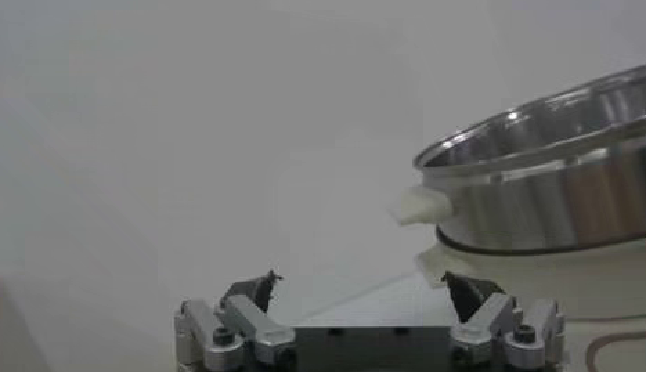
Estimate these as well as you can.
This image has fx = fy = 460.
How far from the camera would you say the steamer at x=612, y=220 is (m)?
I'd estimate 0.281m.

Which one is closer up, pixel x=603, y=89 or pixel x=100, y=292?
Pixel x=603, y=89 is closest.

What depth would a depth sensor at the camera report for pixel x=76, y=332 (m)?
Looks like 0.706m.

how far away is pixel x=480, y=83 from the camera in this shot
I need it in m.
0.734m, roughly.

